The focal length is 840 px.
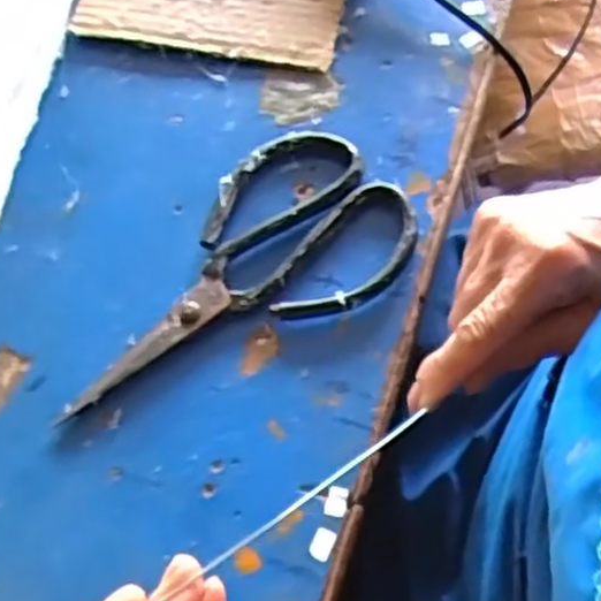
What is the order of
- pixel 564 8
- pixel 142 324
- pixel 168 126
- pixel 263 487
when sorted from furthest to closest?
pixel 564 8 > pixel 168 126 > pixel 142 324 > pixel 263 487

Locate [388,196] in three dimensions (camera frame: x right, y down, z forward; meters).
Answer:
(0.044, -0.052, 0.418)

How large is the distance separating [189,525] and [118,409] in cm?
6.4

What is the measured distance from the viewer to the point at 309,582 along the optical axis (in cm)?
35.5

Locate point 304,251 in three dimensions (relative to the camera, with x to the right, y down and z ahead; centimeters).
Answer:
(0.2, -2.4, 40.6)

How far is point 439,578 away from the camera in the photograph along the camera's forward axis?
42.6cm

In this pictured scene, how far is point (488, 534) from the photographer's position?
382mm

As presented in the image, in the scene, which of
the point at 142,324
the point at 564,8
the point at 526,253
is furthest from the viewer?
the point at 564,8

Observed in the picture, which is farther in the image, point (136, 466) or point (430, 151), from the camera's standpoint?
point (430, 151)

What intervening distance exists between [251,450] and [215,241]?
0.105 m

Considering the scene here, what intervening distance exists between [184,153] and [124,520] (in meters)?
0.187

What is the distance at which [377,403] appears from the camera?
381 millimetres

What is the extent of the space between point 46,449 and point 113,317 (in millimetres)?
68

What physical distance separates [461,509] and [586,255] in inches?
6.94

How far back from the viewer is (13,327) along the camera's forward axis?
41.6 centimetres

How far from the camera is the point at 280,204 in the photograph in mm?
425

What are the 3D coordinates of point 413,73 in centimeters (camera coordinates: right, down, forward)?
(6.1, -12.2, 44.6)

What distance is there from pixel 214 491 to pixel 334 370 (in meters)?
0.075

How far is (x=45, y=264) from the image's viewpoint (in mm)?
430

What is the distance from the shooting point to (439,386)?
1.038 ft

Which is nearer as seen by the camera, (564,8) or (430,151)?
(430,151)

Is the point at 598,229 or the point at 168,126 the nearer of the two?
the point at 598,229

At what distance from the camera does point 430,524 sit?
0.431 meters
